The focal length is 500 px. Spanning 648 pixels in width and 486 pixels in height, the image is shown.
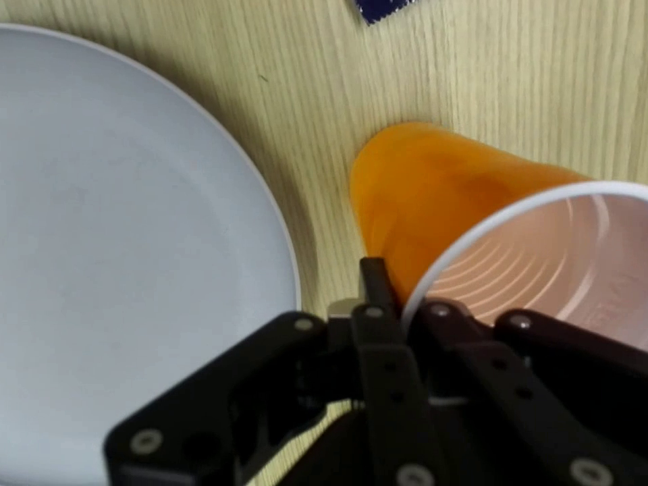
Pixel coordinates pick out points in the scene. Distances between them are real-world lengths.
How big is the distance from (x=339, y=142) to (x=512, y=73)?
8.4 centimetres

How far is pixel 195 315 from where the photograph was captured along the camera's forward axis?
27.0cm

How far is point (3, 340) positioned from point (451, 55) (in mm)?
277

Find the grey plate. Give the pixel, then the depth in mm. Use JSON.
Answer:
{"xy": [59, 237], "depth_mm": 247}

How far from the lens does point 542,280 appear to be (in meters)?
0.191

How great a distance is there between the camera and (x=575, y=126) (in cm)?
24.4

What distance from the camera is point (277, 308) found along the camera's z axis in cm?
26.8

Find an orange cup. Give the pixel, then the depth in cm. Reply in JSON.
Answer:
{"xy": [429, 182], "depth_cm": 15.7}

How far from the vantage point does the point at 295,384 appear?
12.3cm

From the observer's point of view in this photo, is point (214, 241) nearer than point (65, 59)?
No

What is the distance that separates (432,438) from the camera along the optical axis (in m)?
0.080

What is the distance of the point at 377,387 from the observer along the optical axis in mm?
94

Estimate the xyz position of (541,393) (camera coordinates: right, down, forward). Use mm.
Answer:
(40, 28, 95)

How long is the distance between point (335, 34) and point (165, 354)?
0.628 ft

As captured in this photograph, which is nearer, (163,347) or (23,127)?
(23,127)

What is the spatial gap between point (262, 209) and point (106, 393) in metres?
0.148

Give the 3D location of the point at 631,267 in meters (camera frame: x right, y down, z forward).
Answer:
(0.094, 0.008, 0.159)

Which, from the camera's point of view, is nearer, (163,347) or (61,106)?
(61,106)

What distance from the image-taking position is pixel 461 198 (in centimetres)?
13.8
